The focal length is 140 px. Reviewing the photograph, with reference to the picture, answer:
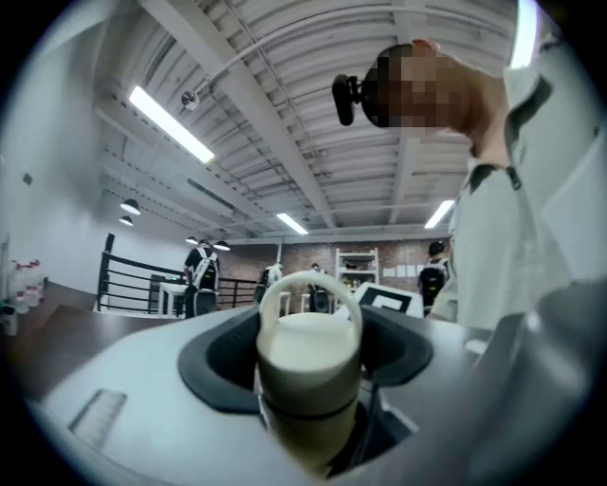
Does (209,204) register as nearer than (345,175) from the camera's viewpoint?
No

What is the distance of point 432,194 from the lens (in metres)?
2.288

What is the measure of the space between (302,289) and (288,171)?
3.292 metres

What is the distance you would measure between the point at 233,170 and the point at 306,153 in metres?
1.385

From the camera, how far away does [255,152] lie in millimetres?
1912

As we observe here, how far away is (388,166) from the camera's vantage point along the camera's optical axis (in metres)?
1.927

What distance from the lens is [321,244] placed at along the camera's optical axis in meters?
4.266

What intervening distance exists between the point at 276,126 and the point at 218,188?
1875 millimetres

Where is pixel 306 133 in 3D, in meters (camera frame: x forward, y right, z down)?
(1.580, 0.022, -1.347)

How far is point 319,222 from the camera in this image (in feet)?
13.577

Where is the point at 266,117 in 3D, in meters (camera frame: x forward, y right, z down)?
(1.155, -0.383, -1.225)

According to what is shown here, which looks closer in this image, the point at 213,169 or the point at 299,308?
the point at 213,169

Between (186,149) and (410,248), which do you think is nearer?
(186,149)

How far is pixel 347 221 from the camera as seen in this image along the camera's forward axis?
3896mm

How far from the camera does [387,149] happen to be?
5.366 feet

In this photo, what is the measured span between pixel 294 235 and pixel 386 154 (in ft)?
11.365

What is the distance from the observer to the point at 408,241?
338.2cm

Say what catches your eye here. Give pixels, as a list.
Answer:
- lid [308, 342]
